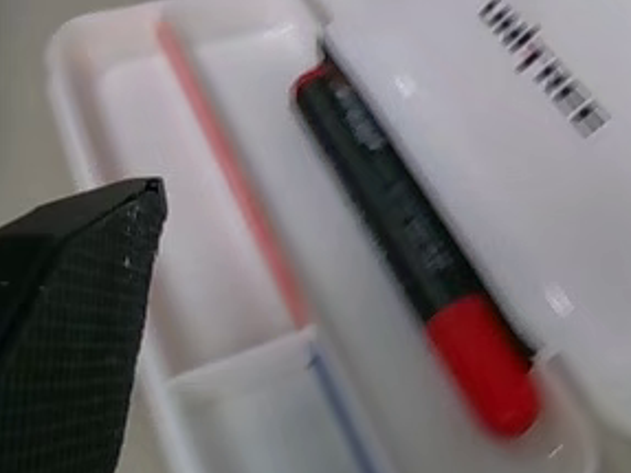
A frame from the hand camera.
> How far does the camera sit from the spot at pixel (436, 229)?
23.0 centimetres
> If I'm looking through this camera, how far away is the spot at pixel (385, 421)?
21.5 centimetres
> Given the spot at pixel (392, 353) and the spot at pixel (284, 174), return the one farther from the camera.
The spot at pixel (284, 174)
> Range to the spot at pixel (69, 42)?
27.3 centimetres
